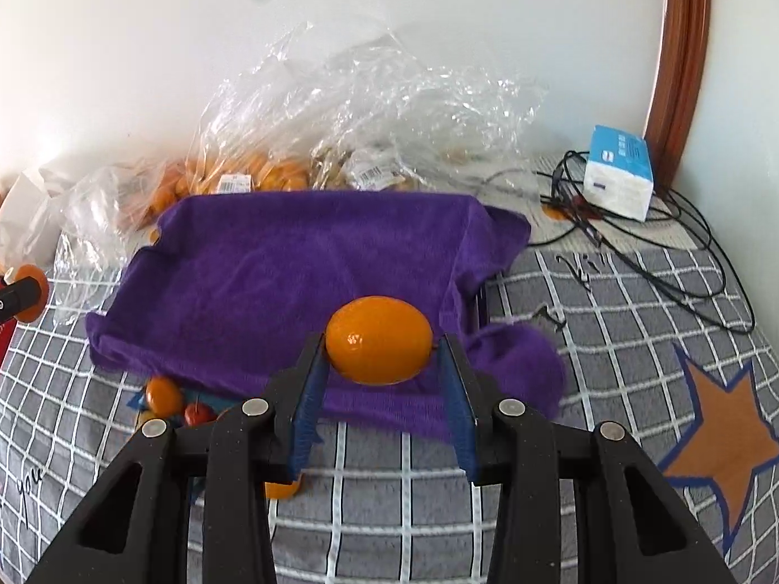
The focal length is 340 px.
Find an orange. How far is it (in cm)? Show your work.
Pixel: (378, 337)
Opposite edges: (325, 340), (432, 340)
Apparent span = 432 - 325 = 107 px
Actual span ≈ 3.5 cm
Depth = focal length · actual span / apparent span = 340 · 3.5 / 107 = 11.1 cm
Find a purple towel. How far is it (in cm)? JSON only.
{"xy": [216, 307], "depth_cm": 28.3}
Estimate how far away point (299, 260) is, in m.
0.32
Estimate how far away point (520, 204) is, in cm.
35.7
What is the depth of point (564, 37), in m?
0.35
